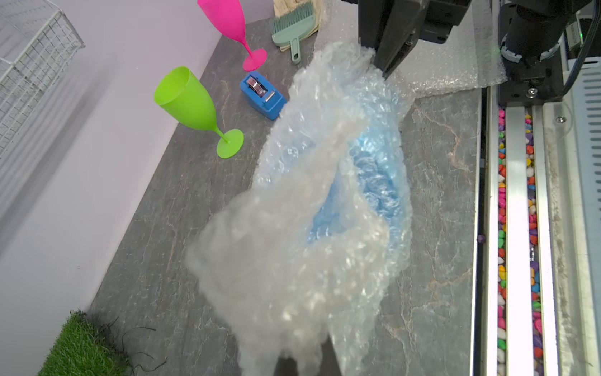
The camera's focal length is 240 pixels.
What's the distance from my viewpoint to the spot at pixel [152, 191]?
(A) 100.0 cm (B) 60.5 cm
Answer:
(B)
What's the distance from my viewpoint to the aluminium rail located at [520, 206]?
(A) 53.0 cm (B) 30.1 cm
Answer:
(B)
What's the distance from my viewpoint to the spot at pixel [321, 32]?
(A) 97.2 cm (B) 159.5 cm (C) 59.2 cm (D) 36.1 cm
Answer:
(C)
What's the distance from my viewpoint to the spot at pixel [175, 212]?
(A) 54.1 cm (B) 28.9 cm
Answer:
(A)
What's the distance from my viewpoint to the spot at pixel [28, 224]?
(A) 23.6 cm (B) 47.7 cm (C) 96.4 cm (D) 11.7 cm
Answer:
(B)
